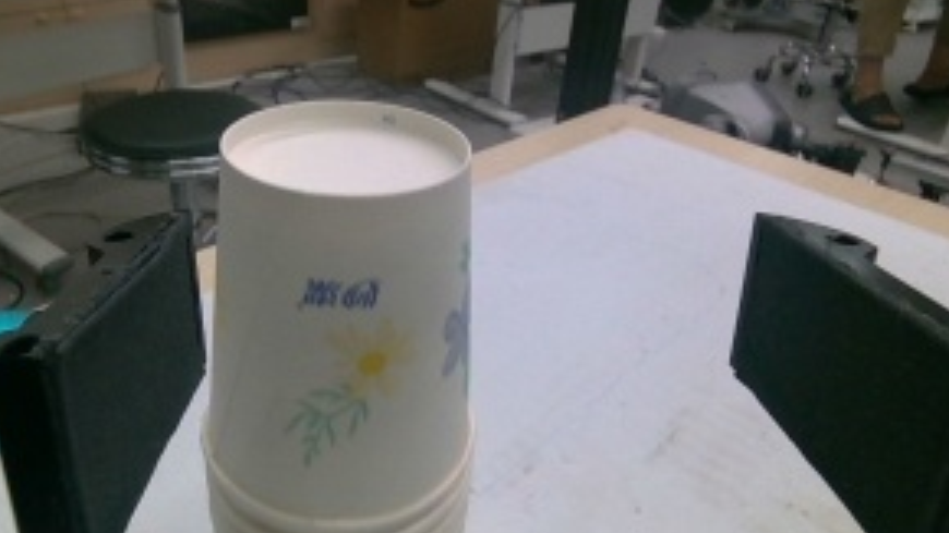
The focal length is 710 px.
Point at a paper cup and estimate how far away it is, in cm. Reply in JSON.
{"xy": [341, 433], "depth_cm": 15.0}
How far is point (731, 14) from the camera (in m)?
4.038
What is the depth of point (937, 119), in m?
2.607
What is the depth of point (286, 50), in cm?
282.9
